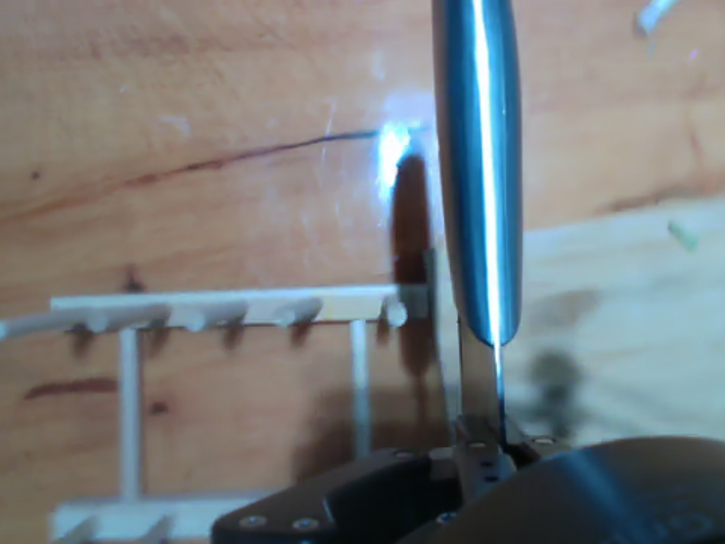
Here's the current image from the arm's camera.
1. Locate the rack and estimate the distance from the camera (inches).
210,316, 15.6 inches
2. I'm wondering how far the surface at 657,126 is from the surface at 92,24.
Approx. 13.2 inches.
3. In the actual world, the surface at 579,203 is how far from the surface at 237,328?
Approx. 8.4 inches.
